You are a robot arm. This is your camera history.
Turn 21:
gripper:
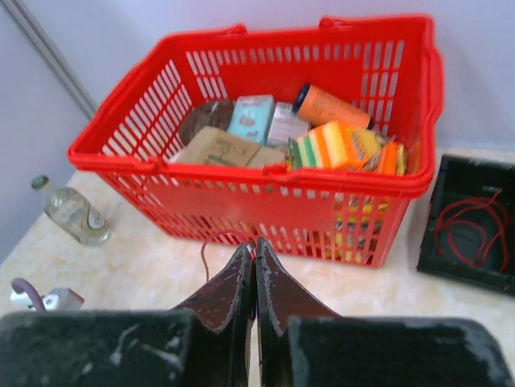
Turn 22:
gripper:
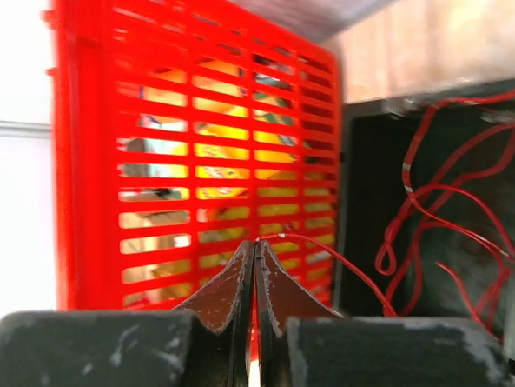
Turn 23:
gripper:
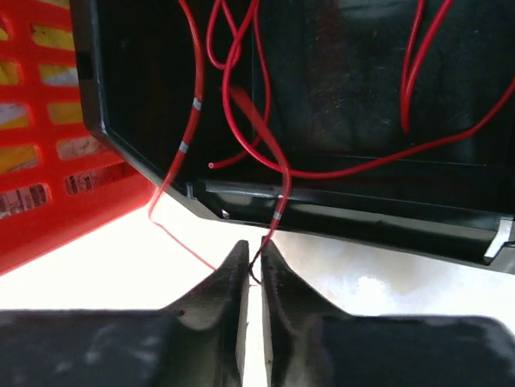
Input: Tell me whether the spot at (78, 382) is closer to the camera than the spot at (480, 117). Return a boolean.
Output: true
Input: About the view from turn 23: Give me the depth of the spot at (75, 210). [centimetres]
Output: 13.9 cm
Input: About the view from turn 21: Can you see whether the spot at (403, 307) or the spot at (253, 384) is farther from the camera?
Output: the spot at (403, 307)
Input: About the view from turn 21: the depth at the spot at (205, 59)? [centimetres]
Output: 62.0 cm
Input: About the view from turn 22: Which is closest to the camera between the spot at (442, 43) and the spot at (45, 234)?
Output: the spot at (442, 43)
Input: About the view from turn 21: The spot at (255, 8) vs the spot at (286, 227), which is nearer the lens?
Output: the spot at (286, 227)
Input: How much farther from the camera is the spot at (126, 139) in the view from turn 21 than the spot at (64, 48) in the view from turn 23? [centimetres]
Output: 39.4 cm
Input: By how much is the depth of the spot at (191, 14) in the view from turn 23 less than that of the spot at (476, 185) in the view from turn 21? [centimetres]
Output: 39.9 cm
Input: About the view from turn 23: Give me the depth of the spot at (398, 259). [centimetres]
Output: 13.7 cm
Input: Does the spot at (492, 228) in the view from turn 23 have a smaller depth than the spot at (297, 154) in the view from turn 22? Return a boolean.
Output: true
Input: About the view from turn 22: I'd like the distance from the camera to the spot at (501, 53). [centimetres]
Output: 21.2 cm
